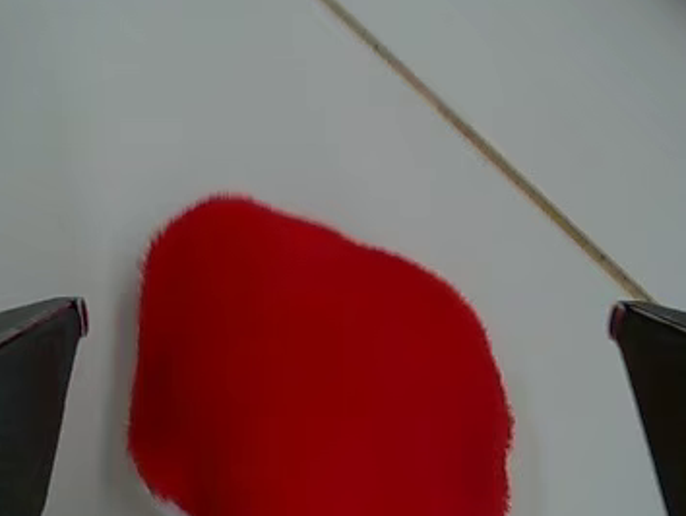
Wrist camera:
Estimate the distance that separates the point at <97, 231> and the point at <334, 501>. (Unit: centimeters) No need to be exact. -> 8
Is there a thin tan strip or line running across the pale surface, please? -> Yes, a thin tan strip or line runs diagonally across the pale surface.
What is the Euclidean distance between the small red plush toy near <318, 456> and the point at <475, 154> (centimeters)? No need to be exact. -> 11
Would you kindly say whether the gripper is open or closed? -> The gripper is open, with its two fingers spread wide apart.
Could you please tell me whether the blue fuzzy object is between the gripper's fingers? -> The fuzzy object between the fingers is actually red, not blue.
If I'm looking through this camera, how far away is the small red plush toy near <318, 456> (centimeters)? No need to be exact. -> 11
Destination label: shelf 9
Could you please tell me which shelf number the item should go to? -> The item should go to shelf 9.
